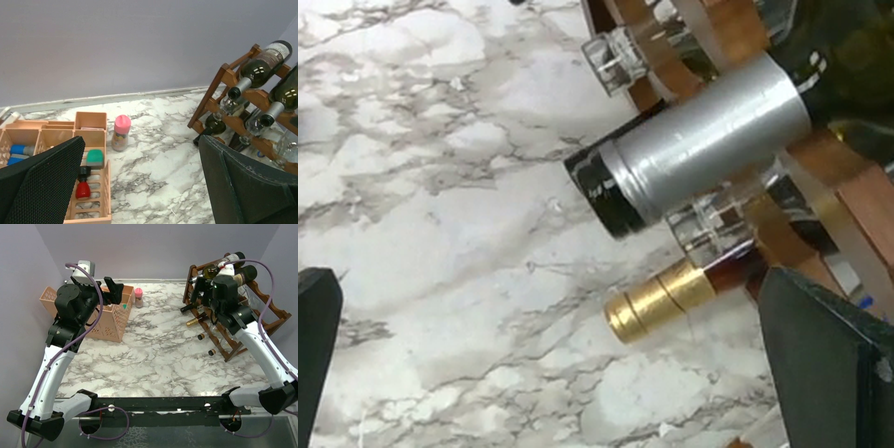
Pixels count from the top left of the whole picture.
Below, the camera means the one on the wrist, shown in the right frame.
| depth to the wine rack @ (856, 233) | 20 cm. |
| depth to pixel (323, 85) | 54 cm. |
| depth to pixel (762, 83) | 21 cm. |
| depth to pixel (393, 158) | 52 cm. |
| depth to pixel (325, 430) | 47 cm. |
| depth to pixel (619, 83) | 35 cm. |
